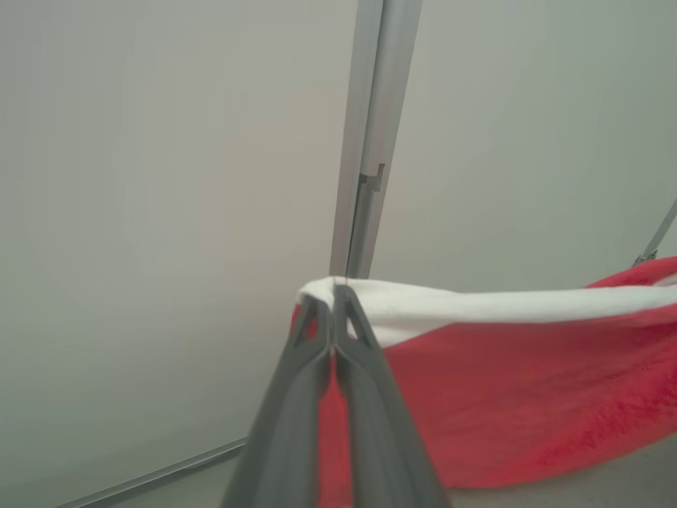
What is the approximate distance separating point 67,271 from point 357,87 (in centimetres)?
30.5

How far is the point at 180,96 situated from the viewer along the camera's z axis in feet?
0.87

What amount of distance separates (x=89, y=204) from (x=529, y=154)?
0.55m

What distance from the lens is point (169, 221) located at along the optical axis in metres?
0.30

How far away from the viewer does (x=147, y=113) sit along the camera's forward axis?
0.26 meters

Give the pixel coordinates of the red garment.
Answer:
[534, 395]

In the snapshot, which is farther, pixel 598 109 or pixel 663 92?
pixel 663 92

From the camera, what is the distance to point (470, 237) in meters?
0.54

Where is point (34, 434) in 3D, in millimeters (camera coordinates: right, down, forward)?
(-309, 184, 327)

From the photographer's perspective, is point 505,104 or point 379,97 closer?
point 379,97

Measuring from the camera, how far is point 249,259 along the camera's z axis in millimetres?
363

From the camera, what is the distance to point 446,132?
0.42 m

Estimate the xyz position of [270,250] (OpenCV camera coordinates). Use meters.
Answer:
(-0.073, -0.003, 0.371)

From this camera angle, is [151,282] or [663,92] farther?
[663,92]

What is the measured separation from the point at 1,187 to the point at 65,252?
0.06 metres

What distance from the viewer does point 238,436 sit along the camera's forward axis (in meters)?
0.49

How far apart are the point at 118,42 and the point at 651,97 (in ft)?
2.63

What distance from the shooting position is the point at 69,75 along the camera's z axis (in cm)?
22.7
